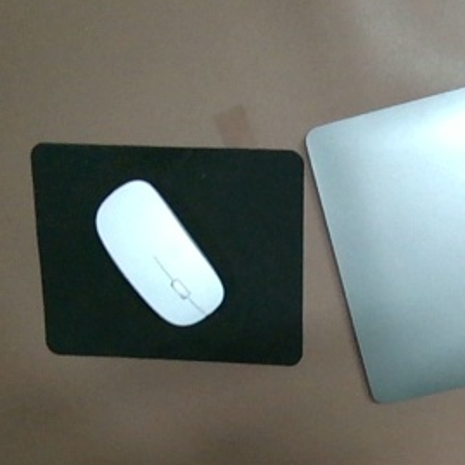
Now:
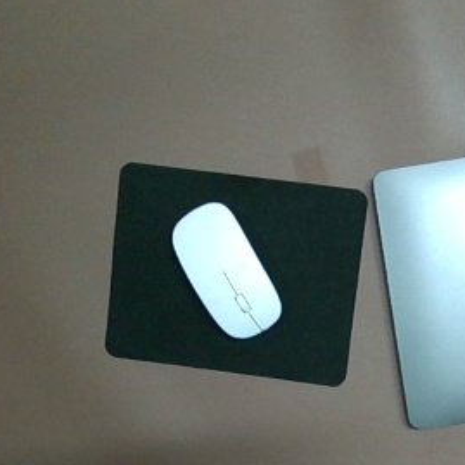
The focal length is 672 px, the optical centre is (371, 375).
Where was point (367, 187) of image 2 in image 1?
[300, 147]
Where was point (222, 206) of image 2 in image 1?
[144, 184]
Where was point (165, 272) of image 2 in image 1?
[94, 262]
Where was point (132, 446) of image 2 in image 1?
[90, 445]
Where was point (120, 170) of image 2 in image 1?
[30, 153]
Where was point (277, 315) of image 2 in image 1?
[220, 297]
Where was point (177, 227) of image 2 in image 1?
[99, 211]
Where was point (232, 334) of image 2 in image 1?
[175, 322]
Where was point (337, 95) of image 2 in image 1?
[256, 43]
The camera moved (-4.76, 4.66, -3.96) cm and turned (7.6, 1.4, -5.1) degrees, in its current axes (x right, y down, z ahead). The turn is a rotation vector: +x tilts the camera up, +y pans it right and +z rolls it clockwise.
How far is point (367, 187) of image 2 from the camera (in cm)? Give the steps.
In image 1: (300, 147)
Lens distortion: small
Corrected for the turn = (300, 147) rotated by (-7.6, -1.4, 5.1) degrees = (302, 236)
Shift in x = 302 − 367 = -65 px
Pixels from centre = 302 − 371 = -69 px
Depth = (focal length × move right − pixels from centre × move ahead) / shift = (672 × (-4.76) − (-69) × (-3.96)) / (-65) = (-3198.72 − 273.24) / (-65) = -3471.96 / (-65) = 53.4 cm
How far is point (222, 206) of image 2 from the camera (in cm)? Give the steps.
In image 1: (144, 184)
Lens distortion: small
Corrected for the turn = (144, 184) rotated by (-7.6, -1.4, 5.1) degrees = (146, 257)
Shift in x = 146 − 222 = -76 px
Pixels from centre = 146 − 371 = -225 px
Depth = (focal length × move right − pixels from centre × move ahead) / shift = (672 × (-4.76) − (-225) × (-3.96)) / (-76) = (-3198.72 − 891) / (-76) = -4089.72 / (-76) = 53.8 cm
